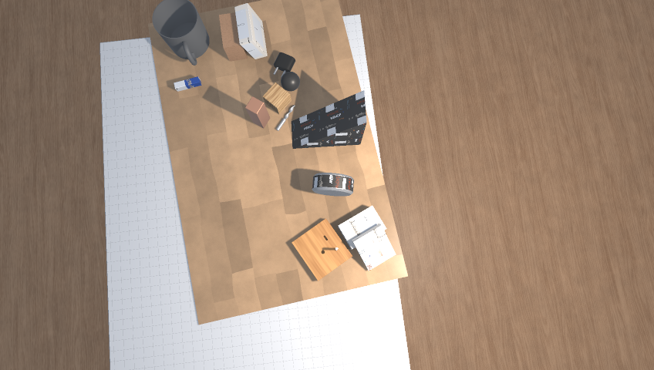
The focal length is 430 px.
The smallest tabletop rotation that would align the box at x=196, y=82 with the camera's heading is 75°.
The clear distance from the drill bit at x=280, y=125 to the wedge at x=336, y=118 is 0.4 inches.
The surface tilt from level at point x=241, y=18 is 15°.
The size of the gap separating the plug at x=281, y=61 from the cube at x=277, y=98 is 1.0 inches.
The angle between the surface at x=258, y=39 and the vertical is 14°.
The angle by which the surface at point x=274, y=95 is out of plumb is 90°.
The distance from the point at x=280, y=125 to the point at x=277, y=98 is 2.4 inches.
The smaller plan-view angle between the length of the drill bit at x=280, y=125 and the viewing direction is 33°.
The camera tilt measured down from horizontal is 80°.
